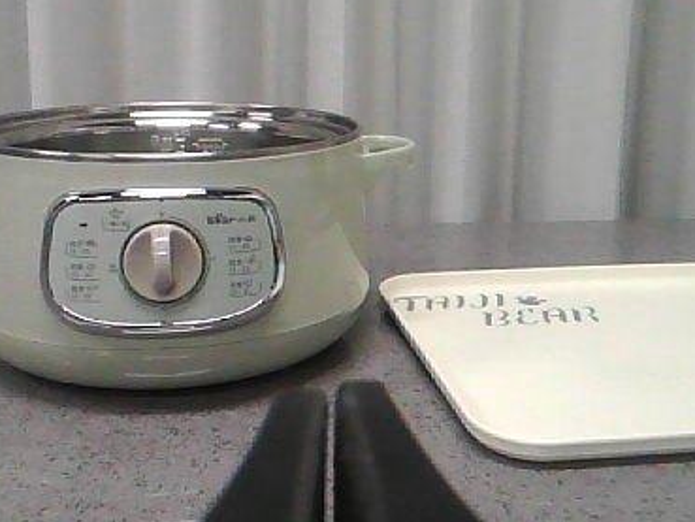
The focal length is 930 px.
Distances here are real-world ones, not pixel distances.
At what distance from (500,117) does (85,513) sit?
0.630 meters

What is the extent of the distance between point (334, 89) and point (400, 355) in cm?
37.4

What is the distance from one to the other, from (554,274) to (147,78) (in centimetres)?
42.7

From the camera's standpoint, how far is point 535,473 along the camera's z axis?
1.415 ft

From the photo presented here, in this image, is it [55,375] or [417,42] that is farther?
[417,42]

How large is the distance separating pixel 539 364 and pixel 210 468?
0.211m

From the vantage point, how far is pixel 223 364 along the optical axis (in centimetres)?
48.3

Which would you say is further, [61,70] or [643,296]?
[61,70]

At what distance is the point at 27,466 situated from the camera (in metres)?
0.429

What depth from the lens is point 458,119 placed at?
88.8 cm

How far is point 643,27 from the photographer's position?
90.0cm

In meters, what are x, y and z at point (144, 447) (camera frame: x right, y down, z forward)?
(-0.098, 0.089, 0.450)

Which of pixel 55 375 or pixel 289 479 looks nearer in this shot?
pixel 289 479

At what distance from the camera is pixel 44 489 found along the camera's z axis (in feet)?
1.348

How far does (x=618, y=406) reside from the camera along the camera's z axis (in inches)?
19.30

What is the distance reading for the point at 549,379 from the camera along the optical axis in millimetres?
522

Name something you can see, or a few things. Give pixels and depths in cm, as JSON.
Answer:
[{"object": "round knob", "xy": [164, 262], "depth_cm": 44.1}]

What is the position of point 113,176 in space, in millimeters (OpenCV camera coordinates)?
(-114, -41, 449)
